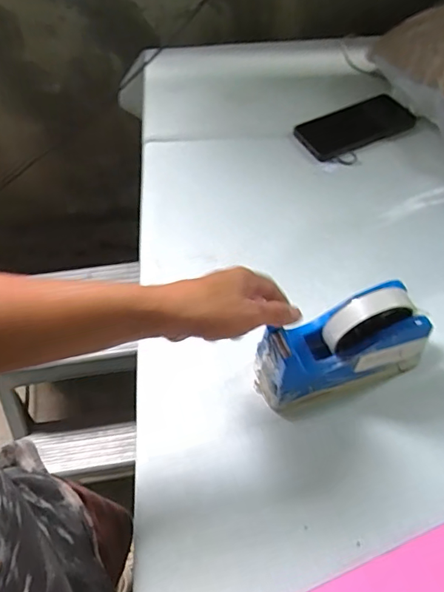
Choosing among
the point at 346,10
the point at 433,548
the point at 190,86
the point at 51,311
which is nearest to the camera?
the point at 51,311

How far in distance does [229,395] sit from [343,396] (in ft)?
0.374

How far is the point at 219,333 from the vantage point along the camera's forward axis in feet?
1.156

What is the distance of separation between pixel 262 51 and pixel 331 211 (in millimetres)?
397

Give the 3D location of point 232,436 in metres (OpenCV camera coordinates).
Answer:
(0.010, 0.136, 0.452)

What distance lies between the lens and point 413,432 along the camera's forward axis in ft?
1.467

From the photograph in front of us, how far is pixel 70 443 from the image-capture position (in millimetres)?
1063

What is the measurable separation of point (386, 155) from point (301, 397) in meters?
0.391

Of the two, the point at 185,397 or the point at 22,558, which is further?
the point at 185,397

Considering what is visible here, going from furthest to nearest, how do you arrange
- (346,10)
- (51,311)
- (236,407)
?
(346,10)
(236,407)
(51,311)

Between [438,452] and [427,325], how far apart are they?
4.71 inches

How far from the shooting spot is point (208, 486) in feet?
1.385

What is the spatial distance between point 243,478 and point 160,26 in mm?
856

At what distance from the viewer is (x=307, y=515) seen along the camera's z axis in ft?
1.337

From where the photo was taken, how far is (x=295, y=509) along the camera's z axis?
1.345ft

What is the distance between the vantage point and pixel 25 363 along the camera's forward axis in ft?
1.097

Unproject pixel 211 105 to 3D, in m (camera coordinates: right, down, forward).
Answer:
(-0.017, -0.307, 0.751)

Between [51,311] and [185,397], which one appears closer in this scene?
[51,311]

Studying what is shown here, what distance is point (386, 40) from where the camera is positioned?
2.362ft

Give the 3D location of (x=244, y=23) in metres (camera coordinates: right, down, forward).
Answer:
(0.042, -0.516, 0.885)

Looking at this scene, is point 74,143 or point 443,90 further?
point 74,143

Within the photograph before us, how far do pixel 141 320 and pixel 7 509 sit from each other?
144mm

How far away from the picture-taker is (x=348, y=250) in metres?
0.571
